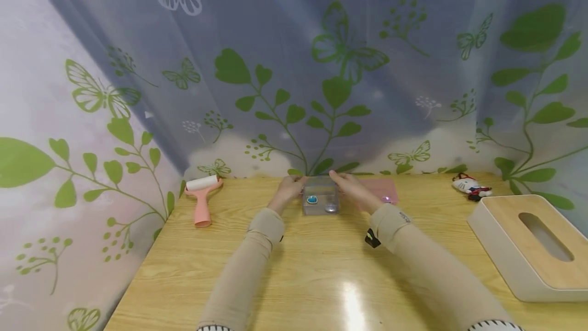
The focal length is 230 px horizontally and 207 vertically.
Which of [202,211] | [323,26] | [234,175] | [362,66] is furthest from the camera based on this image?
[234,175]

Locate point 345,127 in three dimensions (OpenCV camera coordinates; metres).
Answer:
(0.133, -0.108, 0.594)

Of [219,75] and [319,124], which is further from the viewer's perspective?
[319,124]

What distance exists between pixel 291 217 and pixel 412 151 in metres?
0.393

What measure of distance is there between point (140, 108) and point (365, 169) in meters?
0.670

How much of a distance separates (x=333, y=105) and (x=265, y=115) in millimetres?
172

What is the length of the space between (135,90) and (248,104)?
298 millimetres

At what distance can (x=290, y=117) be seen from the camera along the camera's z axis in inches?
22.92

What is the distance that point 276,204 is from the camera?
0.523 m

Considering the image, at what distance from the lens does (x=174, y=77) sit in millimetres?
540

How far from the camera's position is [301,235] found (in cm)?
61.1

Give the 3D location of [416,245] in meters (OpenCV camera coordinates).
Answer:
(0.208, 0.152, 0.393)

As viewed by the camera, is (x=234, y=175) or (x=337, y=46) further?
(x=234, y=175)

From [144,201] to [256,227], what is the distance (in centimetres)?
35.7

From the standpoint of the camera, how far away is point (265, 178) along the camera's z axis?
2.675 ft

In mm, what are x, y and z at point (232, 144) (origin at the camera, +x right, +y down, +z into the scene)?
(-183, -71, 686)

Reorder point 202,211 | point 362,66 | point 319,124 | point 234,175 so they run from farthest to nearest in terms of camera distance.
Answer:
point 234,175 > point 202,211 > point 319,124 > point 362,66

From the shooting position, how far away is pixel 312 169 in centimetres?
74.3

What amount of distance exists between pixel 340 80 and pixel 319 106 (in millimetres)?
80

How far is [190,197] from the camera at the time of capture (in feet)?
2.552

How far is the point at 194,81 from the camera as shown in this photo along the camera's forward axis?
0.537m

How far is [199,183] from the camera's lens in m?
0.757

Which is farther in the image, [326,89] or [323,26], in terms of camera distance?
[326,89]
